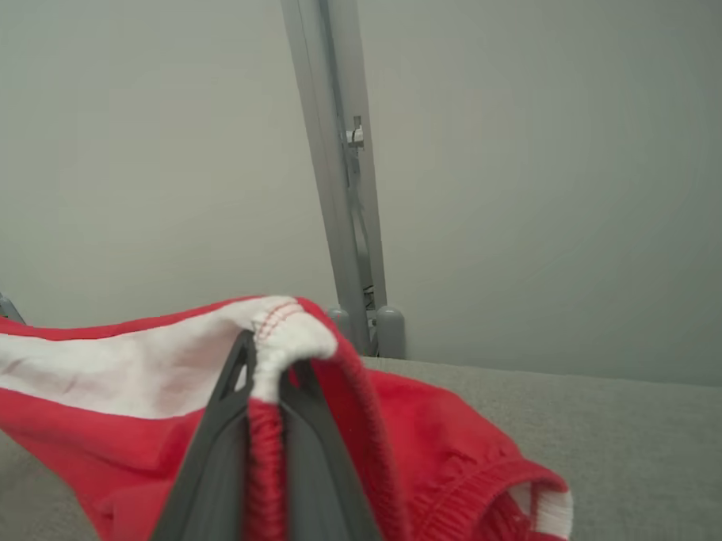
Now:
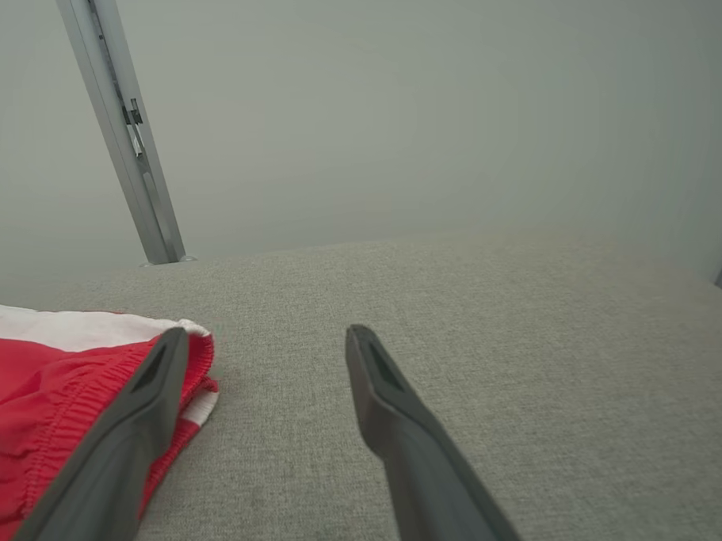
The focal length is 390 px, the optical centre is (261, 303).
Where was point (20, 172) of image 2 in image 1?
[218, 200]
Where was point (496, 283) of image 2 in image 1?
out of view
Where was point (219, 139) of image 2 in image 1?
[470, 169]
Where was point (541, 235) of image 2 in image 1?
out of view
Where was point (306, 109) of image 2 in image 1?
[634, 129]
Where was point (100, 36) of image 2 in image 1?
[327, 39]
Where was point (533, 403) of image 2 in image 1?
out of view
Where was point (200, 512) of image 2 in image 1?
out of view
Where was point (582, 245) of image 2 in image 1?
out of view
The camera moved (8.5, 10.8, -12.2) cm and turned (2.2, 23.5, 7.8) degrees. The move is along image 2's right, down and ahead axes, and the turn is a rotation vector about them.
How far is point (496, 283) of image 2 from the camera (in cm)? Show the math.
In image 1: out of view, so can't triangulate
Depth by eye ~ 28.3 cm
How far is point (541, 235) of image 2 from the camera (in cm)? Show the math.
In image 1: out of view, so can't triangulate
Depth by eye ~ 34.5 cm
